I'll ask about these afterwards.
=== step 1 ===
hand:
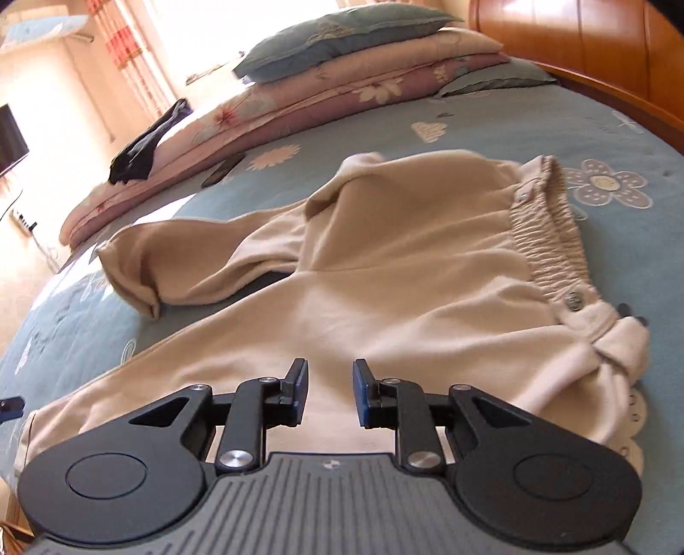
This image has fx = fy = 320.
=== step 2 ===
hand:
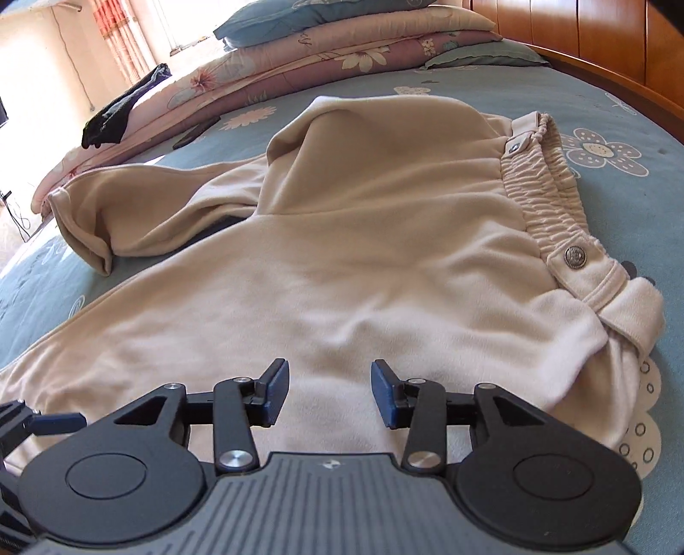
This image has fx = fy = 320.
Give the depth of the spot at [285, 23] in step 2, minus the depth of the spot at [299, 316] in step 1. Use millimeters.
324 millimeters.
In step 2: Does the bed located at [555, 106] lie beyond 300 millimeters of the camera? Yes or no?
Yes.
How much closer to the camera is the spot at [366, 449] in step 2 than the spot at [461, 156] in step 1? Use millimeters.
167 millimeters.
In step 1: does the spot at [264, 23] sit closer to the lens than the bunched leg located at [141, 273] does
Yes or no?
No.
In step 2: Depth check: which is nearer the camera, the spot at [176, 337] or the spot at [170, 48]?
The spot at [176, 337].
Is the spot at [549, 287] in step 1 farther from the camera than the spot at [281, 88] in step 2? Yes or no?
No.
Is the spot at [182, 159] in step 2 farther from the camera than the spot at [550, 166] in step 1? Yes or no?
Yes.
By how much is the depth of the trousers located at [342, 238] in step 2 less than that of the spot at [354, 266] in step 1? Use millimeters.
66 millimeters.
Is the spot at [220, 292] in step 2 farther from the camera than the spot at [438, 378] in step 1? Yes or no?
Yes.
